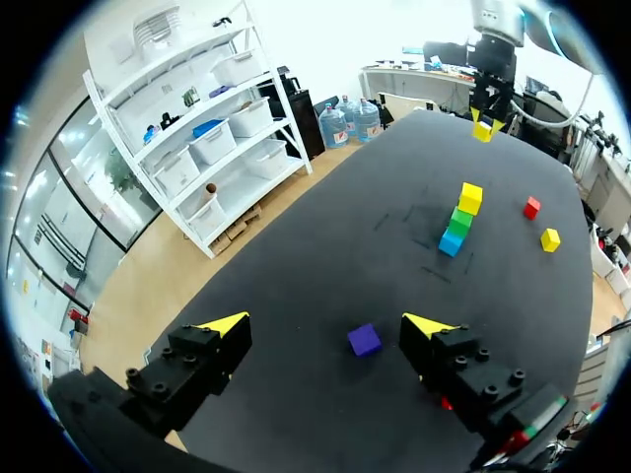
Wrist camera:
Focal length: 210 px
### i need the depth for pixel x=428, y=402
(Unit: cm)
Looking through the camera, pixel x=428, y=402 is about 16.6cm away.

### Q: distance between pixel x=316, y=275 and pixel x=245, y=407 (cm)?
The real-world distance between pixel x=316, y=275 and pixel x=245, y=407 is approximately 23.2cm.

### What's the depth of pixel x=372, y=311 in this frame (cm)?
The camera sees pixel x=372, y=311 at a depth of 25.9cm.

